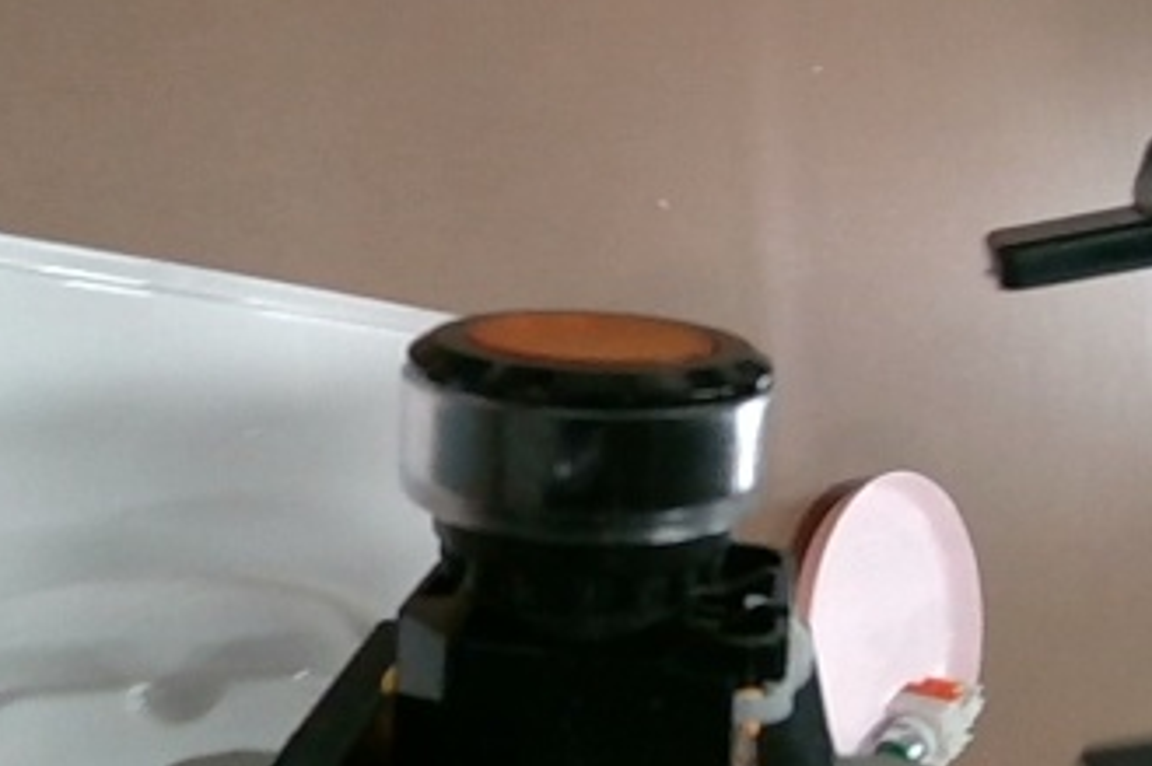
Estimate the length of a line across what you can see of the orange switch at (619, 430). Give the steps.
Actual size ~ 3.4 cm
Edge pixels: (400, 430), (765, 430)
Size in the image = 765 - 400 = 365 px
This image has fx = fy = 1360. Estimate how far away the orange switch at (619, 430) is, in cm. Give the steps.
Depth = focal length * actual size / size in the image = 1360 * 3.4 / 365 = 12.7 cm
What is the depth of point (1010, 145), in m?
0.97
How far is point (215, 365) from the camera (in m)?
0.32
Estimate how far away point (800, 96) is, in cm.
77.8
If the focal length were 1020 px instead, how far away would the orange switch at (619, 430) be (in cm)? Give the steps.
Depth = focal length * actual size / size in the image = 1020 * 3.4 / 365 = 9.5 cm
